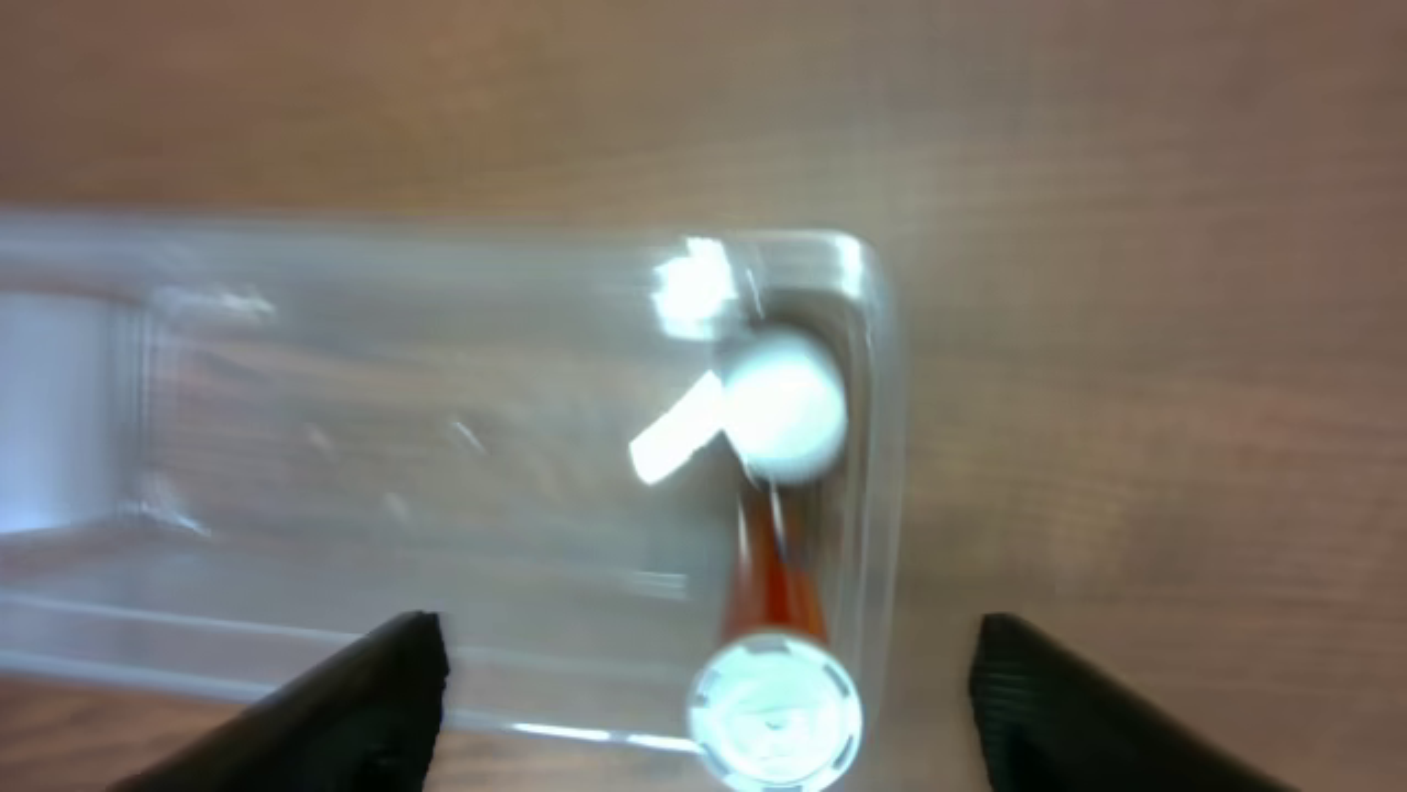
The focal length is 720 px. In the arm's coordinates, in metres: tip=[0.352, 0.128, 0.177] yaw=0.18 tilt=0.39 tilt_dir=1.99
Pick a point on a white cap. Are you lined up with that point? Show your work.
White cap: pixel (774, 696)
Spot straight below the gripper: (746, 459)
Error right in the image ~ 0.012 m
Error up in the image ~ -0.031 m
Image right, in the arm's axes = (cos(yaw), sin(yaw)) = (cos(0.18), sin(0.18)) = (0.984, 0.179)
Image up, in the arm's axes = (-sin(yaw), cos(yaw)) = (-0.179, 0.984)
Move = error right * image right + error up * image up = 0.012 * (0.984, 0.179) + (-0.031) * (-0.179, 0.984) = (0.017, -0.028) m
Goal = tip + move = (0.352, 0.128) + (0.017, -0.028) = (0.369, 0.100) m
Length of the move = sqrt(0.017**2 + (-0.028)**2) = 0.033 m
Lined up (within 0.02 m)? 0.033 >= 0.02, so no
